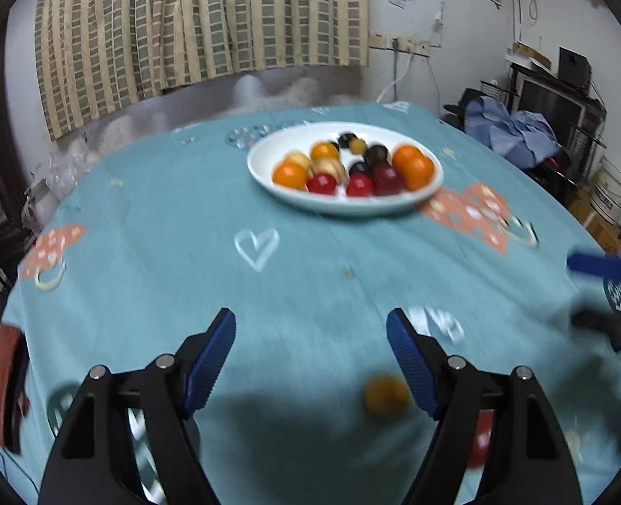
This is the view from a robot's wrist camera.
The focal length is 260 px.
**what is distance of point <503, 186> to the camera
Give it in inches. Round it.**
12 inches.

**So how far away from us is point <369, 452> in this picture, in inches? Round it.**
4 inches.

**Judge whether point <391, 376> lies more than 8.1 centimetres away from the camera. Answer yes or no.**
Yes.

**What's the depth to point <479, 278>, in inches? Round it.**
8 inches.

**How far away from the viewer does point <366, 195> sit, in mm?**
264 millimetres.

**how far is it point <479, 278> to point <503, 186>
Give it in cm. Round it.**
22 centimetres.

